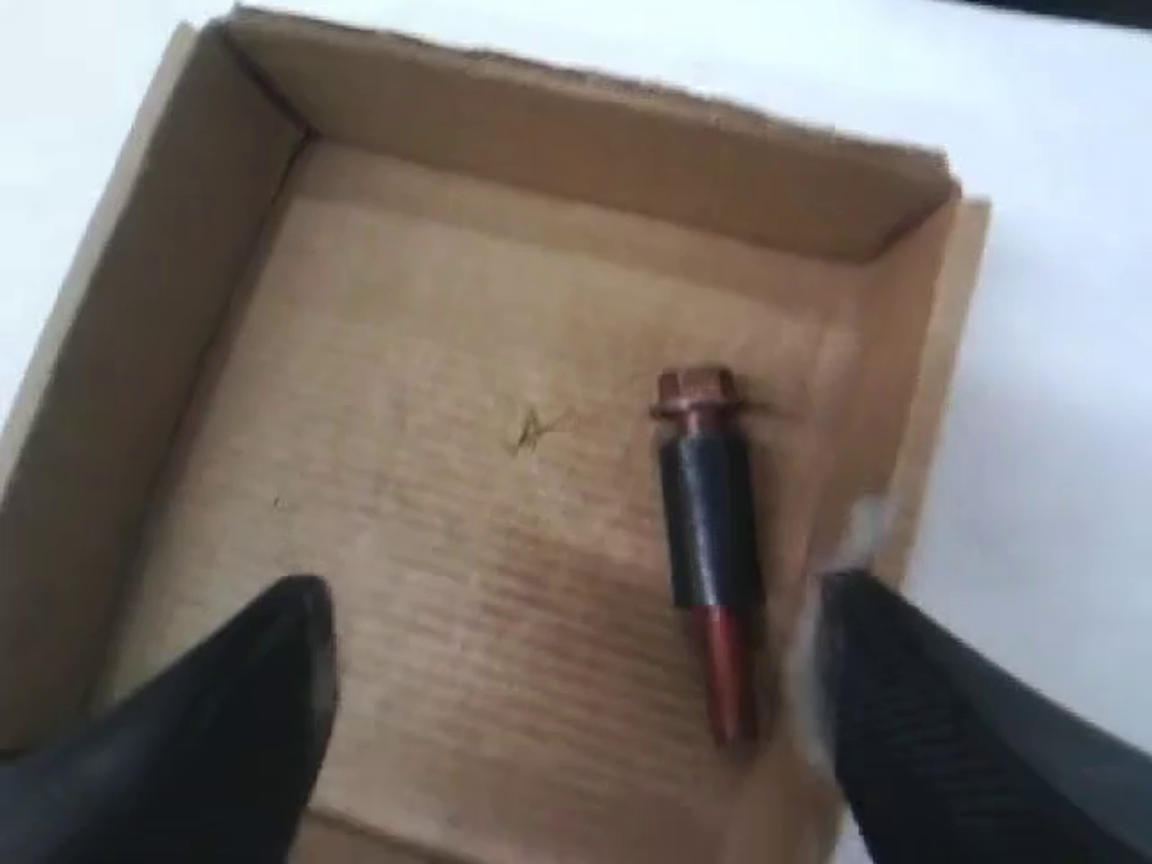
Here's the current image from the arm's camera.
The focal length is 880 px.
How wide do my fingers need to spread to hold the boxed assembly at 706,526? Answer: about 1.7 cm
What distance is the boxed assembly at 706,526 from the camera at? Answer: about 16.8 cm
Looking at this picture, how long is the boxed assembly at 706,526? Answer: about 7.2 cm
